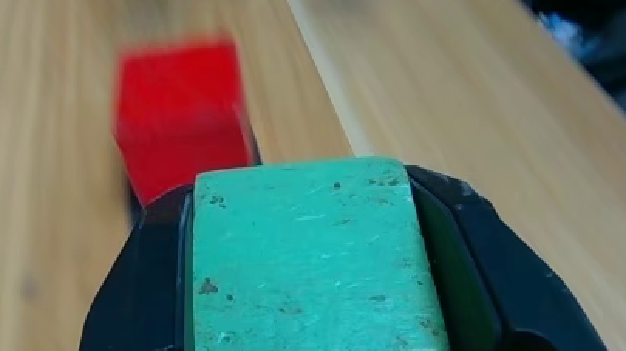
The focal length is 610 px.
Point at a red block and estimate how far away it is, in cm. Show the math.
Position in the image: (181, 124)
Opposite edges: (114, 131), (243, 107)
Span in pixels = sqrt((243 - 114)^2 + (131 - 107)^2) = 131 px
True span ≈ 3.9 cm
Depth = focal length * true span / span in pixels = 610 * 3.9 / 131 = 18.2 cm
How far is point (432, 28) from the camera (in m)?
0.251
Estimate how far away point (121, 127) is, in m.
0.182
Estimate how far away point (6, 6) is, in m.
0.309
